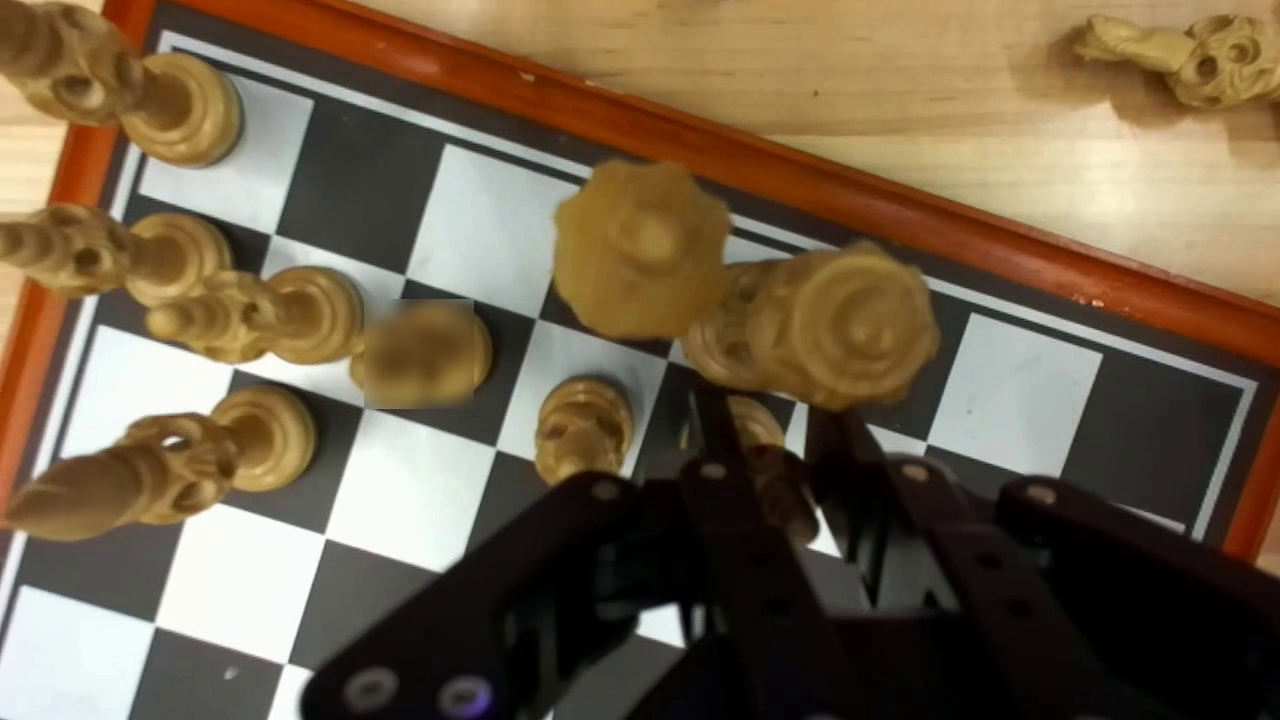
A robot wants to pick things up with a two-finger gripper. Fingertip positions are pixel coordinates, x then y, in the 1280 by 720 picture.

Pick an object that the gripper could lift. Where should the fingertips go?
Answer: [[639, 26], [644, 484]]

